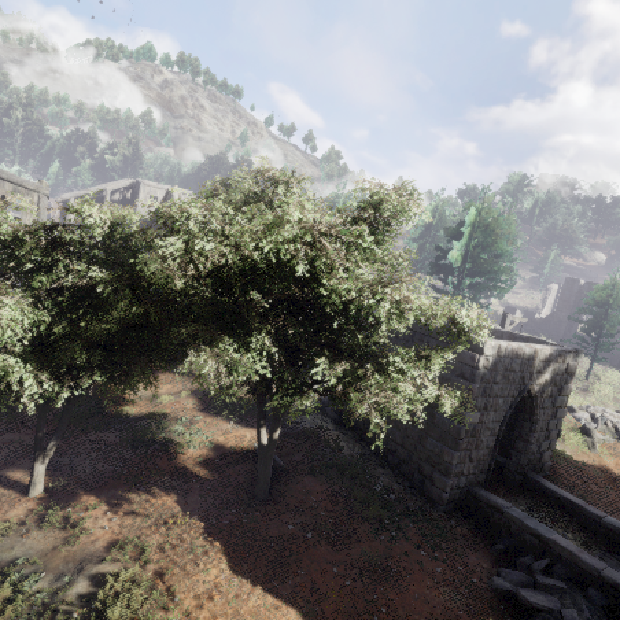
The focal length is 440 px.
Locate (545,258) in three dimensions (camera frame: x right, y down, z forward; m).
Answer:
(35.37, -7.79, 67.74)

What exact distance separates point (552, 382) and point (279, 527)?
10515 millimetres

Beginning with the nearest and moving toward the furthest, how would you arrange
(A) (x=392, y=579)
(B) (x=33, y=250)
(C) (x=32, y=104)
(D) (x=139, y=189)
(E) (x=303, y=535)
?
(B) (x=33, y=250), (A) (x=392, y=579), (E) (x=303, y=535), (D) (x=139, y=189), (C) (x=32, y=104)

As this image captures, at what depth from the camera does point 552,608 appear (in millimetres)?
10336

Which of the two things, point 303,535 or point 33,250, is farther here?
point 303,535

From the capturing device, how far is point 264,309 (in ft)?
30.0

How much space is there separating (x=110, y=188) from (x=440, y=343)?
3357 cm

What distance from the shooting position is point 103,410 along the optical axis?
54.8 feet

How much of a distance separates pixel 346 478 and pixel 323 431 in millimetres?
2773

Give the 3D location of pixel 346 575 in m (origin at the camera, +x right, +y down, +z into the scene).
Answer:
(0.76, 5.77, 9.67)

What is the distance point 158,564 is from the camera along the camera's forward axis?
9.10 metres

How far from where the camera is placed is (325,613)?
8682 mm

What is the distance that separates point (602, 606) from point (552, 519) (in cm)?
339

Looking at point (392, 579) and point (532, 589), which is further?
point (532, 589)

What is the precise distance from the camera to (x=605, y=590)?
10743 millimetres

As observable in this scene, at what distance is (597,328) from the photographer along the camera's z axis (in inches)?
1232

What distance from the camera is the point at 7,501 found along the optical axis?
11101 mm

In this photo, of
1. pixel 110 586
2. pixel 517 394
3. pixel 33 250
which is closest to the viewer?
pixel 110 586

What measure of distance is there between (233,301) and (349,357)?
2.83 m

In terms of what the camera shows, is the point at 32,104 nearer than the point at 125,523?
No

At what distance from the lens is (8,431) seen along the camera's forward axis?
48.8 feet

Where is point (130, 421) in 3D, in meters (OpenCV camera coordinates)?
(-6.65, 4.13, 16.03)

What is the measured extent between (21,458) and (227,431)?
20.6 feet
